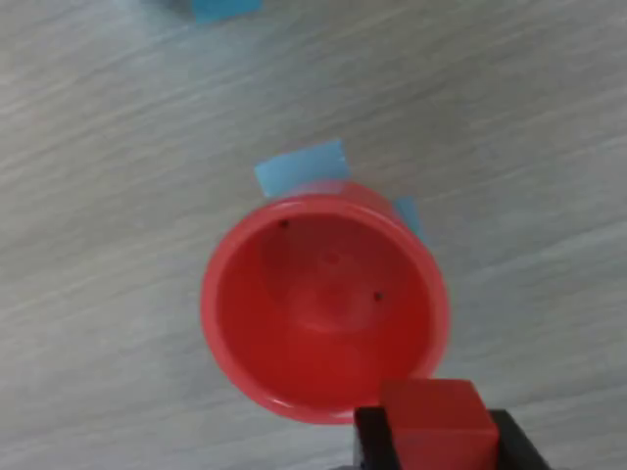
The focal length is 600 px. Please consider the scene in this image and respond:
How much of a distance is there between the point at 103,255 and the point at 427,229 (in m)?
0.166

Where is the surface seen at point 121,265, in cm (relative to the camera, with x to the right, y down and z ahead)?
(-9.9, 1.5, 31.2)

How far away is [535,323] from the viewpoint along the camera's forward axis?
30.0 cm

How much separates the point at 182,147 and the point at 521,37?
161 mm

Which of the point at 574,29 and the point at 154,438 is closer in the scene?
the point at 574,29

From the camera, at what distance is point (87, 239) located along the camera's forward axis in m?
0.309

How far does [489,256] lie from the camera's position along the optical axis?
11.50 inches

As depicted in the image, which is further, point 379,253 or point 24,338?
point 24,338

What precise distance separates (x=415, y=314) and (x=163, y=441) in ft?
0.580

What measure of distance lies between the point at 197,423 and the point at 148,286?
8.5cm

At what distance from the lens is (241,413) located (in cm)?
33.2

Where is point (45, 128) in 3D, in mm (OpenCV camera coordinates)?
(-130, -53, 294)

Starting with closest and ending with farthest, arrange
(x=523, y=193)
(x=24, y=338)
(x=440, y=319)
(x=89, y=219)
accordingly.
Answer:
1. (x=440, y=319)
2. (x=523, y=193)
3. (x=89, y=219)
4. (x=24, y=338)

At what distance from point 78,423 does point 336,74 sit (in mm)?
241

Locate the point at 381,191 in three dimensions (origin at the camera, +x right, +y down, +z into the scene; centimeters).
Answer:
(3.3, -2.2, 28.7)

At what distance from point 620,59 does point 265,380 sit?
0.669 feet

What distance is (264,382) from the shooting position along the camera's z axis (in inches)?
9.63

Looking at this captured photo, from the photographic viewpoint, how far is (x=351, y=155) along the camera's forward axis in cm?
28.3

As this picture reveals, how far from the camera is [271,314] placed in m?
0.286

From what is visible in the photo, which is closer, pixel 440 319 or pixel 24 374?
pixel 440 319

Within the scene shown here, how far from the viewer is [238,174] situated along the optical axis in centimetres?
29.1

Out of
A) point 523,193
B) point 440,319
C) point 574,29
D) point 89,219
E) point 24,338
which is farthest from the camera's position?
point 24,338

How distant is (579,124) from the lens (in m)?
0.270
